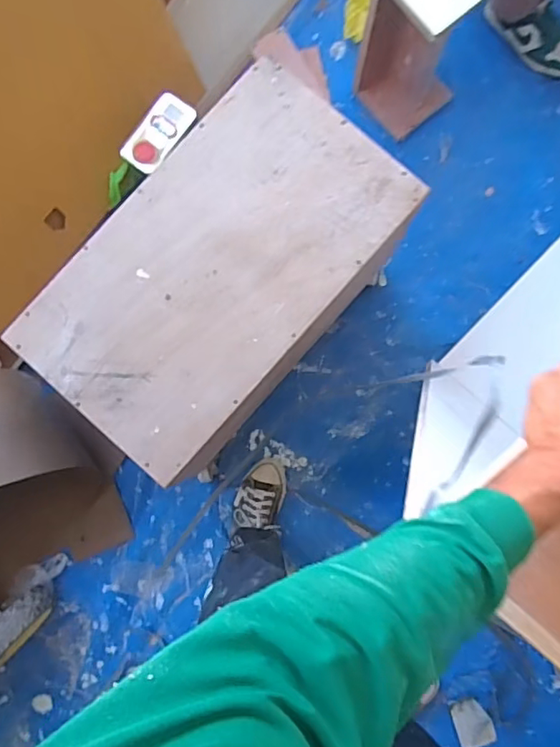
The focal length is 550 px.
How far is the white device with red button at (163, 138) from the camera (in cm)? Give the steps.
Endpoints: (183, 101), (133, 167)
True size: about 17.0 cm
Apparent size = sqrt((183 - 133)^2 + (167 - 101)^2) = 83 px
Distance from the camera = focal length * true size / apparent size = 550 * 17.0 / 83 = 112.7 cm
